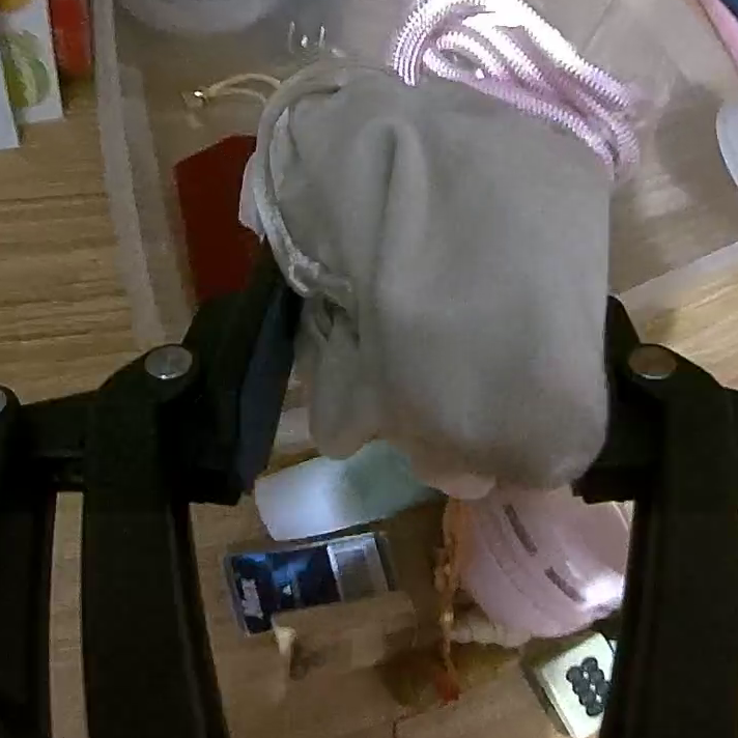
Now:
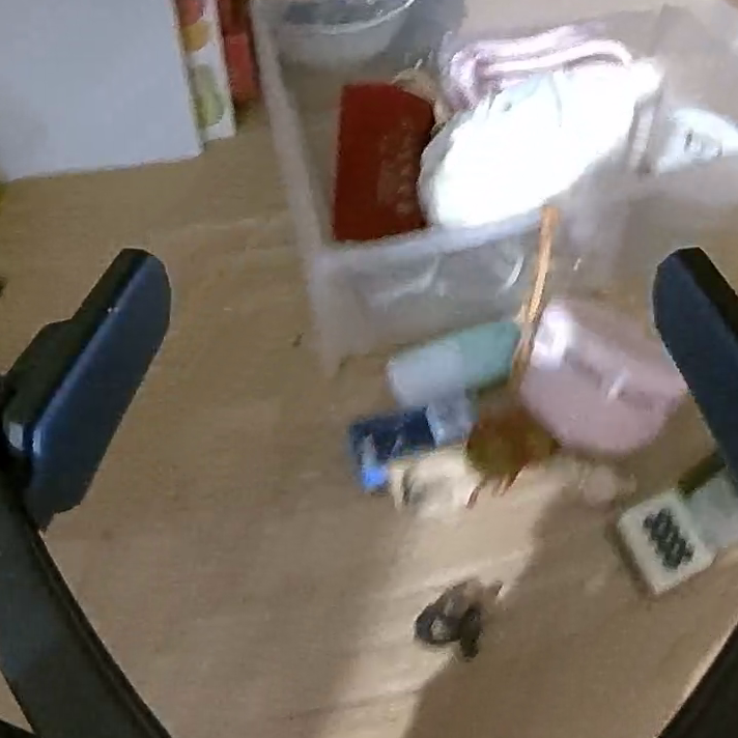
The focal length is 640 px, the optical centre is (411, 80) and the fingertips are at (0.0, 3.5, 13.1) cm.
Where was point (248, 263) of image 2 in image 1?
[78, 318]
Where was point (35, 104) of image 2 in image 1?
out of view
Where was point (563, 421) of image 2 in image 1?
[486, 584]
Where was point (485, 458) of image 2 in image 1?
[393, 626]
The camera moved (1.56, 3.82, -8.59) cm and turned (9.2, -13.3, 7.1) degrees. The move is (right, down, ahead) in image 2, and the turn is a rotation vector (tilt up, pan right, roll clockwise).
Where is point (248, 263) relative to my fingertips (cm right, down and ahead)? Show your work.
Same point in image 1: (78, 318)
Lens distortion: too large to triangulate
Depth ≈ 26.9 cm
Right of the camera ≈ -7.2 cm
Down from the camera ≈ 8.1 cm
Offset = (right, down, depth) - fingertips = (-7.2, 8.1, 26.9) - (0.0, 3.5, 13.1) = (-7.2, 4.6, 13.8) cm
Would closing now pinch that exact spot? no
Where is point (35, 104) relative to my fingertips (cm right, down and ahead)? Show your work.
Same point in image 1: out of view, so can't triangulate
Depth ≈ 27.7 cm
Right of the camera ≈ -18.6 cm
Down from the camera ≈ 1.2 cm
Offset = (right, down, depth) - fingertips = (-18.6, 1.2, 27.7) - (0.0, 3.5, 13.1) = (-18.6, -2.3, 14.6) cm
Would closing now pinch that exact spot? no
